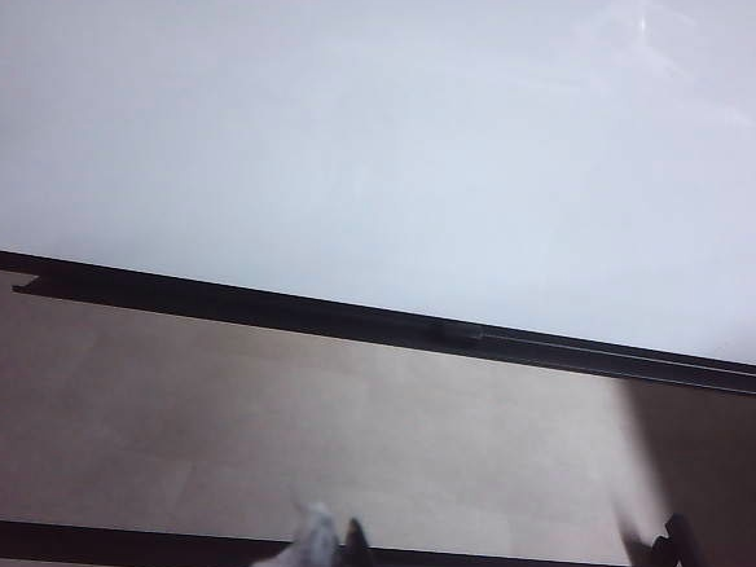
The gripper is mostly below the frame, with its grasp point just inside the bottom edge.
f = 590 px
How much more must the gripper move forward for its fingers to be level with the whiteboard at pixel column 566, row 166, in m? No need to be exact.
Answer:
0.33
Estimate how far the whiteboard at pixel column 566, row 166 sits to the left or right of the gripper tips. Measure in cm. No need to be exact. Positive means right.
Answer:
12
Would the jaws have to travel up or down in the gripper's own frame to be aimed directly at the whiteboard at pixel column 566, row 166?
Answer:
down
